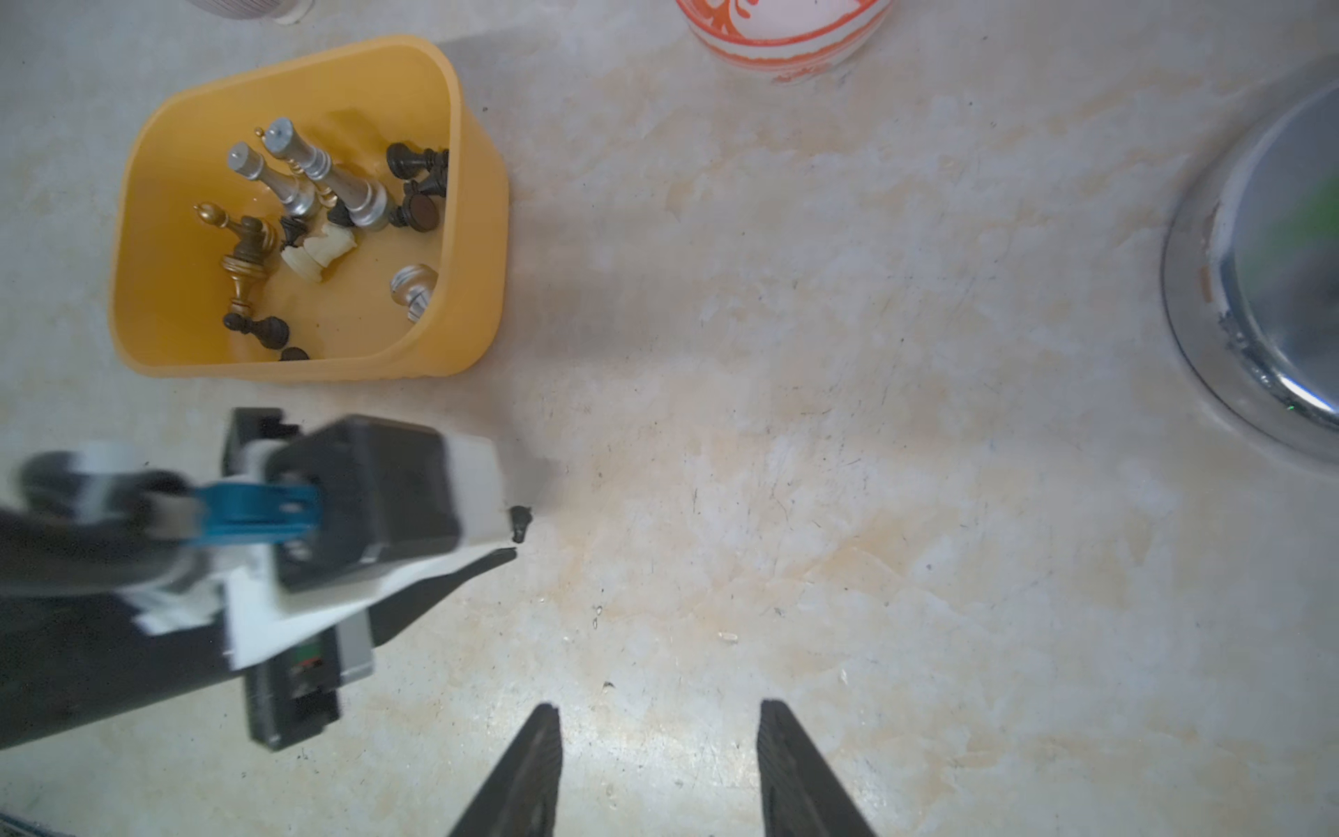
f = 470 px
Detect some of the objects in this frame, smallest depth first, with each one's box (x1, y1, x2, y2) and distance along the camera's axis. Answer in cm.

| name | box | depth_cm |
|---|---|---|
| silver chess piece | [390, 264, 438, 323] | 27.3 |
| yellow plastic container | [109, 36, 509, 381] | 27.9 |
| black chess piece | [388, 181, 440, 232] | 28.9 |
| black chess piece | [386, 142, 448, 181] | 29.7 |
| silver chess piece | [263, 117, 390, 231] | 29.8 |
| white chess piece | [280, 223, 356, 284] | 30.9 |
| silver chess piece | [227, 142, 319, 220] | 31.8 |
| black chess piece | [223, 312, 289, 350] | 32.1 |
| black chess piece | [232, 216, 269, 264] | 32.2 |

